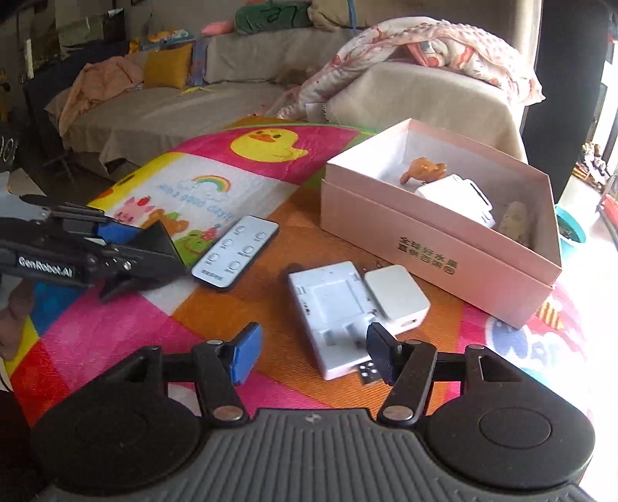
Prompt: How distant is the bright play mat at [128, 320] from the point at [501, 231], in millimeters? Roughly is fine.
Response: 343 mm

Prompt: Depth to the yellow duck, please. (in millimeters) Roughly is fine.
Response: 396 mm

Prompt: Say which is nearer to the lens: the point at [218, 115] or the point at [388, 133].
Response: the point at [388, 133]

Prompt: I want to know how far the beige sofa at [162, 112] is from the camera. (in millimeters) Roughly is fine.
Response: 845 mm

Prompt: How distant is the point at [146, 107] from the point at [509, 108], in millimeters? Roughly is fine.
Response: 1274 mm

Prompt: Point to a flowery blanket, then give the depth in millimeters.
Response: [436, 42], 344 mm

